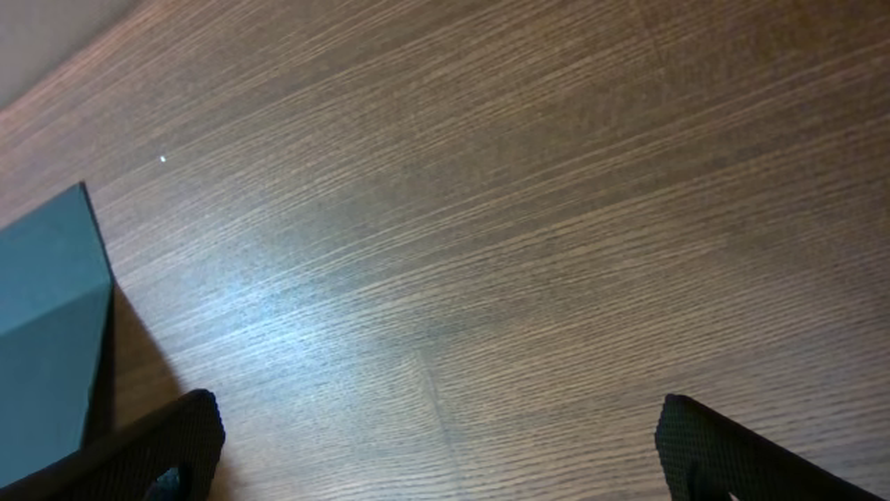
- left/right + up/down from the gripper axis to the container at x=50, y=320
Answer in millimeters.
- 295 mm to the left and 118 mm down.
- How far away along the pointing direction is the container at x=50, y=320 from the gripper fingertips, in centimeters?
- 20.9 cm.
